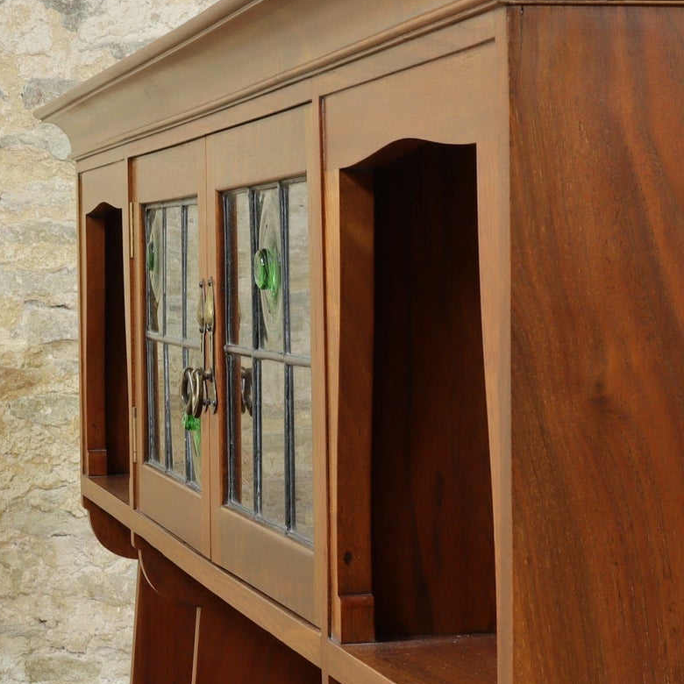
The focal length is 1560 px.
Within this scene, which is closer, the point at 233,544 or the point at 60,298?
the point at 233,544

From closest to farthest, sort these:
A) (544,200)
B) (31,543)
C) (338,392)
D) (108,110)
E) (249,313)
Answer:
(544,200)
(338,392)
(249,313)
(108,110)
(31,543)

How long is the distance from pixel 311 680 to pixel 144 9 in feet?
5.60

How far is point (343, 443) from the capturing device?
3.79 ft

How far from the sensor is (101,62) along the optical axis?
3240 mm

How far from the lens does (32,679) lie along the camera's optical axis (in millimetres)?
3206

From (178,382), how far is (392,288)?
560 mm

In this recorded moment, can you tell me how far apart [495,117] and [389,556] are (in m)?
0.44

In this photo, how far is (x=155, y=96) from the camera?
1713 millimetres

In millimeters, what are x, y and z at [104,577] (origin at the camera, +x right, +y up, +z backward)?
(-495, -491, -3228)

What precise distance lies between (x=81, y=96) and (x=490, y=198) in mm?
1271

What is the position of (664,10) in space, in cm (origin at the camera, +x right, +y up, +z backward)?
(18, 18, -87)

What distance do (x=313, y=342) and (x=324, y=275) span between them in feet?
0.19

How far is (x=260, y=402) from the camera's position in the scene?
141cm

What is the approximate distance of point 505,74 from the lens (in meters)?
0.86

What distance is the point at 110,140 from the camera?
204 centimetres

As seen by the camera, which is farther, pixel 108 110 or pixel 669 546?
pixel 108 110

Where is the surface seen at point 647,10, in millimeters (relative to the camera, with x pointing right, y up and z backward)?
(169, 183, -873)

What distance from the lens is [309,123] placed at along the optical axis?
1196 mm

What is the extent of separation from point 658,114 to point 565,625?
11.4 inches

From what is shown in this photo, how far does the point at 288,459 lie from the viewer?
1.32 metres

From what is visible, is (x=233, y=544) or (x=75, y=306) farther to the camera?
(x=75, y=306)

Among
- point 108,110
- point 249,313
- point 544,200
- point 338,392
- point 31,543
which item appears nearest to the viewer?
point 544,200
